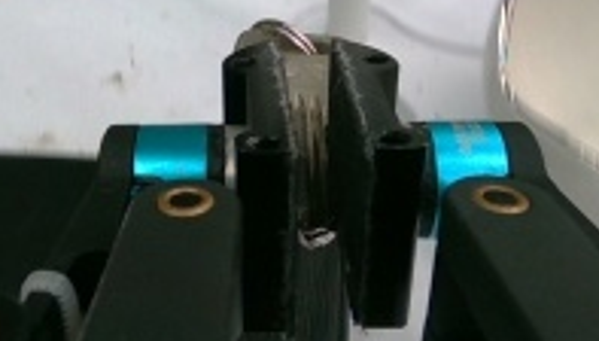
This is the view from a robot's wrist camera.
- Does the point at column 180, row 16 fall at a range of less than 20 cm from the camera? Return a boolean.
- false
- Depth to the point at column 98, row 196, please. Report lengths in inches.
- I'd estimate 3.2 in.
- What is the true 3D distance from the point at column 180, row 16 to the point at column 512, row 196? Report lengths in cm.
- About 31.3 cm apart.
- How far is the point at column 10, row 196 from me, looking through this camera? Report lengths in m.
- Its depth is about 0.245 m.
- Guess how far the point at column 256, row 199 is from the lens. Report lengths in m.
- 0.084 m or so.
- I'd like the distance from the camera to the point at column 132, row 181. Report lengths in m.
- It's 0.085 m away.
